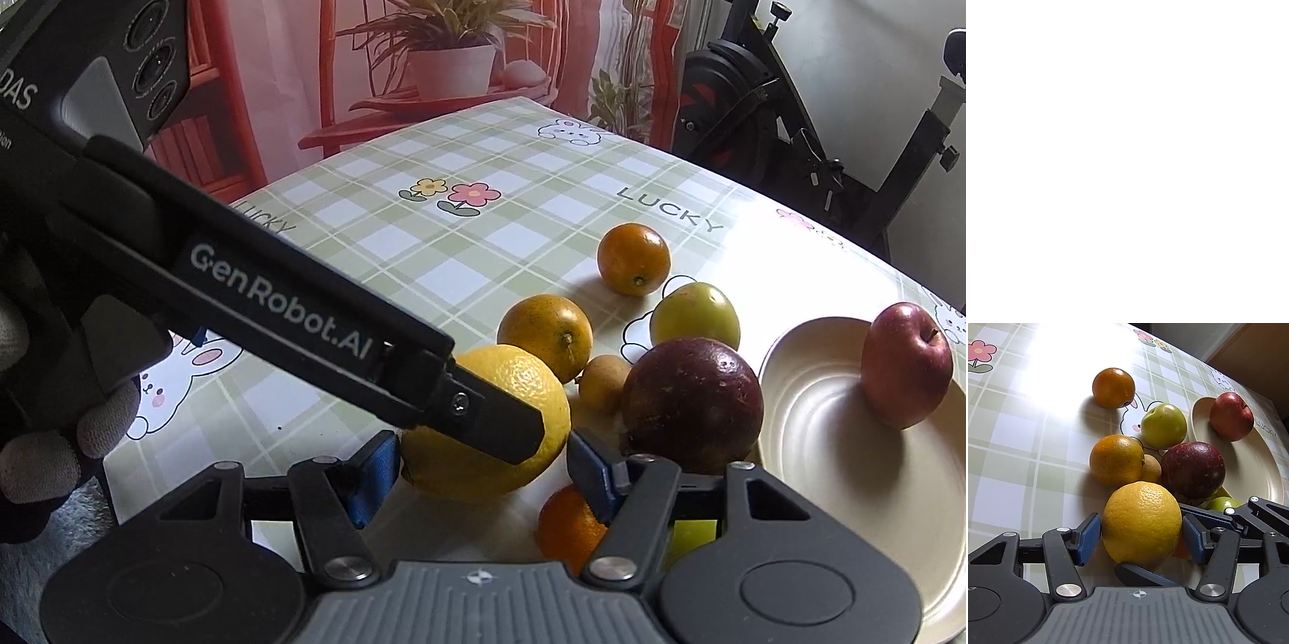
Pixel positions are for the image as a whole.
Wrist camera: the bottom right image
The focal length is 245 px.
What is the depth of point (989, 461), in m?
0.152
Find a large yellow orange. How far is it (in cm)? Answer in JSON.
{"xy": [1142, 524], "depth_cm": 13.1}
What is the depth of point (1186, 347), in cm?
123.3
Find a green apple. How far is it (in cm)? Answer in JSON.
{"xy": [1163, 425], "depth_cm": 22.6}
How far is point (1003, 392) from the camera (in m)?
0.186
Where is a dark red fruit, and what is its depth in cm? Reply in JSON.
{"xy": [1193, 469], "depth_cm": 19.4}
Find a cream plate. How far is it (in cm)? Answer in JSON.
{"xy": [1259, 465], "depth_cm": 35.6}
